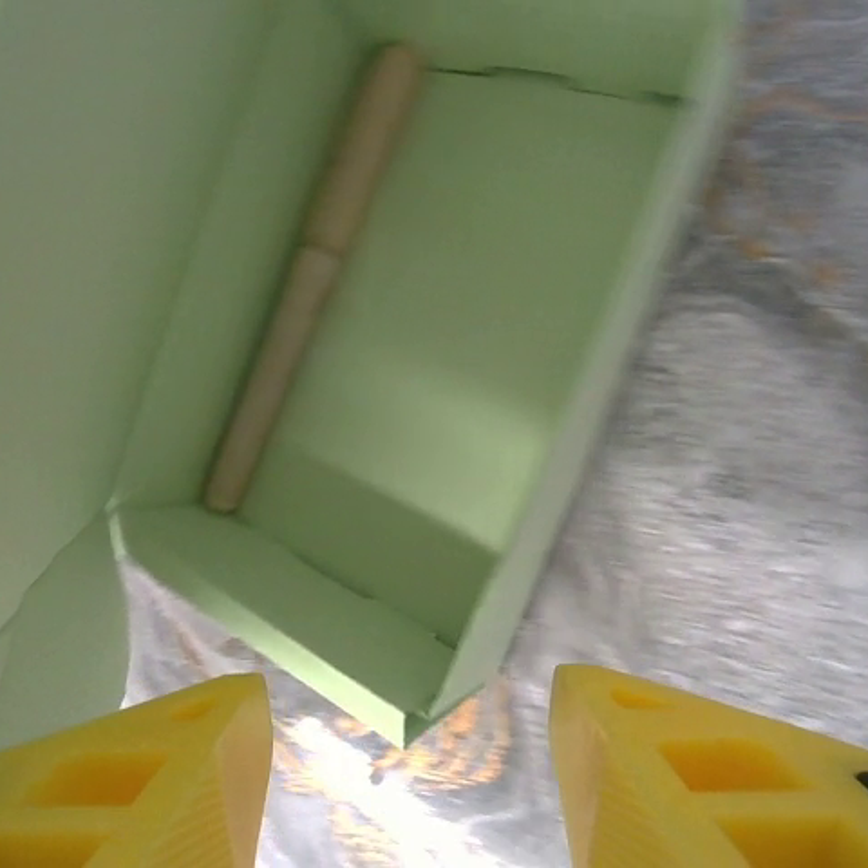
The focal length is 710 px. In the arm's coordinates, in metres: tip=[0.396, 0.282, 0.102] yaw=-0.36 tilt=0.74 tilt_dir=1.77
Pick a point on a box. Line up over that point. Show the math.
Box: at (123, 161)
Going straight down, the gripper lands at: (564, 634)
Offset right in the picture ≈ -0.056 m
Offset up in the picture ≈ 0.093 m
Picture right, in the arm's axes = (cos(yaw), sin(yaw)) = (cos(-0.36), sin(-0.36)) = (0.936, -0.352)
Picture up, in the arm's axes = (-sin(yaw), cos(yaw)) = (0.352, 0.936)
Move = offset right * picture right + offset up * picture up = -0.056 * (0.936, -0.352) + 0.093 * (0.352, 0.936) = (-0.020, 0.107) m
New position = tip + move = (0.396, 0.282) + (-0.020, 0.107) = (0.376, 0.389) m
Distance to move = sqrt((-0.020)^2 + 0.107^2) = 0.109 m
Lined up already (within 0.02 m)? 0.109 >= 0.02, so no
